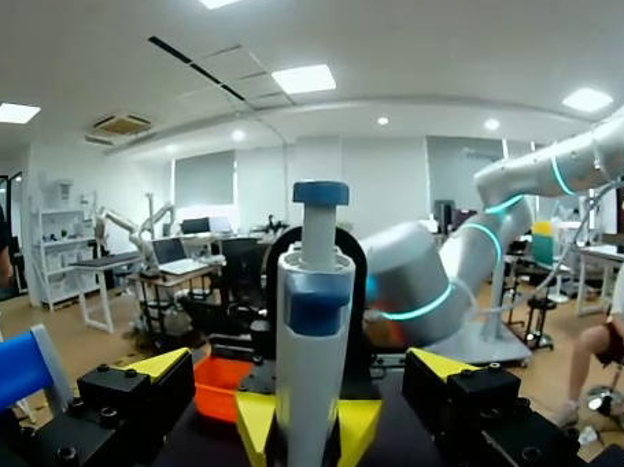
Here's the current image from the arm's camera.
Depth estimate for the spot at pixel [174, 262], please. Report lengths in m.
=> 2.231 metres
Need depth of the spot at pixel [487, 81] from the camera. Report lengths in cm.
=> 255.3 centimetres
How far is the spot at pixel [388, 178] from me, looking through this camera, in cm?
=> 505.5 centimetres
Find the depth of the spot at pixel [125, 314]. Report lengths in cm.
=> 302.0 centimetres
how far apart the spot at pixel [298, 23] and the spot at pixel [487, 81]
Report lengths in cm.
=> 222.6 centimetres
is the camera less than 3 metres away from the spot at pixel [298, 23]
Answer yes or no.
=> Yes
